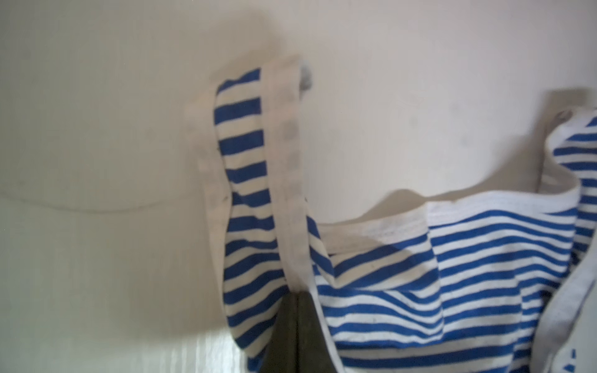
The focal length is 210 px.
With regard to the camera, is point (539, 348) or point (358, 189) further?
point (539, 348)

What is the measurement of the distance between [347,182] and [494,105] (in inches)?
3.89

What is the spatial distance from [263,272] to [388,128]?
87 millimetres

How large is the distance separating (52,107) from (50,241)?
0.046 metres

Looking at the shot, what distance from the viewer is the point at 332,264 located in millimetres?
100

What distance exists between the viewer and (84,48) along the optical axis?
0.075 meters

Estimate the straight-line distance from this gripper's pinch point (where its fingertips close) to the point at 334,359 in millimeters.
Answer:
33

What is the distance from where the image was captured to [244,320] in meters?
0.088

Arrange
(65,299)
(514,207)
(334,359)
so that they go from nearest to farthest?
1. (65,299)
2. (334,359)
3. (514,207)

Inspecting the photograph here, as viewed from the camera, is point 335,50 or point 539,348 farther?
point 539,348

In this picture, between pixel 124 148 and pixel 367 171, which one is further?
pixel 367 171

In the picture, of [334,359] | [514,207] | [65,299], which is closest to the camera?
[65,299]

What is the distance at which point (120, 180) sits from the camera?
0.081 metres

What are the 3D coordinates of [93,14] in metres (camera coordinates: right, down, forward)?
(-0.074, -0.058, 0.075)

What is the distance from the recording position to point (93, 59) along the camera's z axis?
0.249 feet

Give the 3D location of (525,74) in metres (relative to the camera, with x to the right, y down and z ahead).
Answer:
(0.135, -0.062, 0.123)

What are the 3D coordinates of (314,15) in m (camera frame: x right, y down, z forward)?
(0.008, -0.072, 0.093)

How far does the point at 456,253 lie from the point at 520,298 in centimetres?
5.1

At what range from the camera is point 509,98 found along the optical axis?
4.76 inches

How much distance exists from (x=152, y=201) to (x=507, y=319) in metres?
0.197

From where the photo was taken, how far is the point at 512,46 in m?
0.119

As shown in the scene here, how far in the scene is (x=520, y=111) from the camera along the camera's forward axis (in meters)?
0.124

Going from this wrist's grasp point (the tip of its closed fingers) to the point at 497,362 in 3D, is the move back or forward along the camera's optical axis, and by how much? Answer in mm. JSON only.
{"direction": "forward", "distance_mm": 26}

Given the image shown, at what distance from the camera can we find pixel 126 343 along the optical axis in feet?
0.279

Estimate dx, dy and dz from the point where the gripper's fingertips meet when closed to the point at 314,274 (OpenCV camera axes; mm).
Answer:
(8, -15, -4)

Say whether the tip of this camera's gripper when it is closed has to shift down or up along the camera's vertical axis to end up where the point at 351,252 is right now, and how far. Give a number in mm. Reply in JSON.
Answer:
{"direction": "up", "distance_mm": 20}

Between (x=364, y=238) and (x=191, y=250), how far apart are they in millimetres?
80
